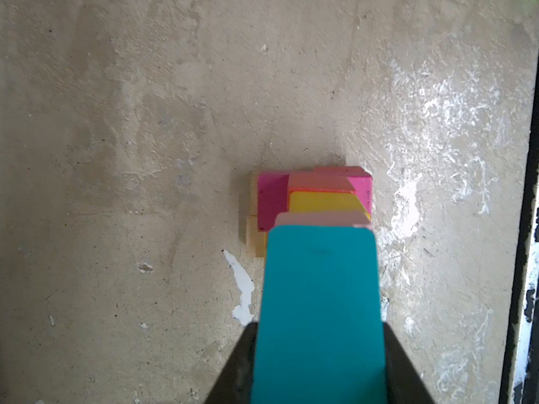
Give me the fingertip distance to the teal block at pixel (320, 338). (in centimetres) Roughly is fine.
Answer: 2 cm
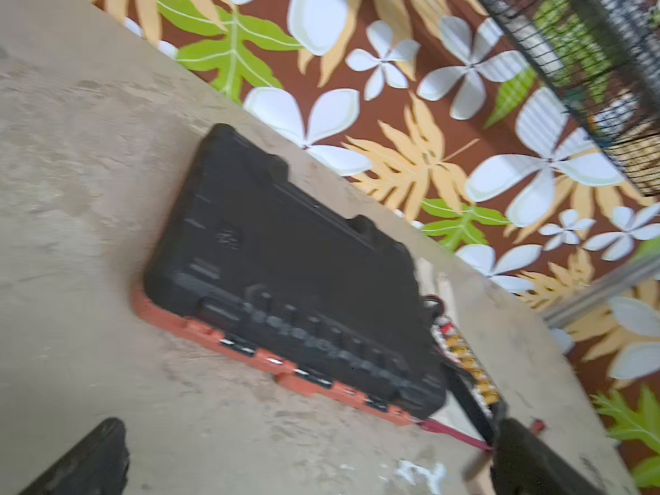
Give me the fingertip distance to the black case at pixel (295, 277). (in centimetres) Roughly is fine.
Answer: 19 cm
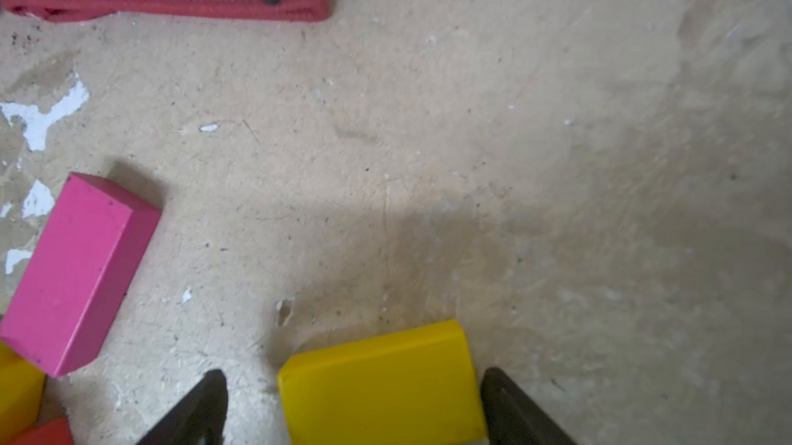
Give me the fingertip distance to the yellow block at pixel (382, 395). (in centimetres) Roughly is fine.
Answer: 1 cm
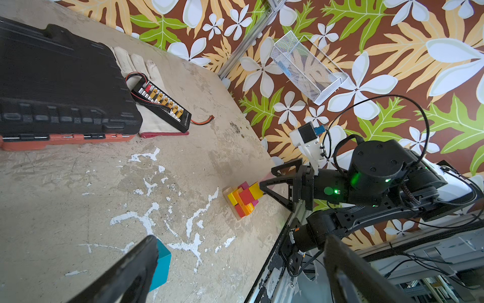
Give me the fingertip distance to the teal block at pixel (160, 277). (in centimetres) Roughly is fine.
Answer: 21 cm
